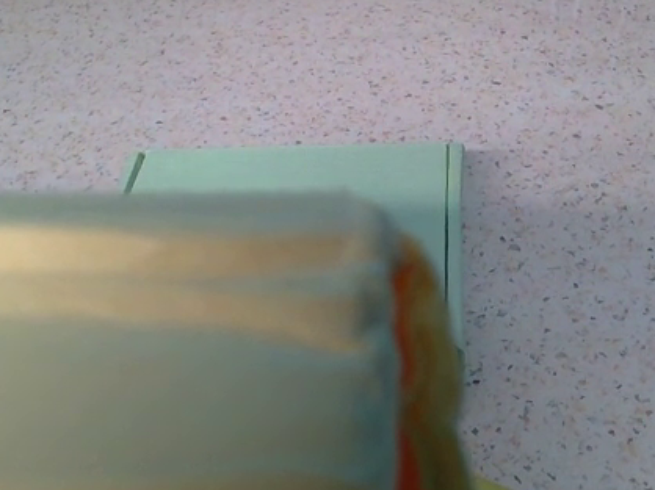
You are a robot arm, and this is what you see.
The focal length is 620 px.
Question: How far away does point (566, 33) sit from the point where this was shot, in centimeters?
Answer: 36.4cm.

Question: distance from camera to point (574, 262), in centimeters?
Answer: 26.6cm.

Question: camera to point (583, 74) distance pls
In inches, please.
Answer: 13.4in.

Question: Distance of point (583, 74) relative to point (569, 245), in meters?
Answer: 0.123m.

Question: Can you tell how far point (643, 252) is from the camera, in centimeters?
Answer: 26.3cm.

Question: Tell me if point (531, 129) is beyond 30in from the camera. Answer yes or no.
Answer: No.

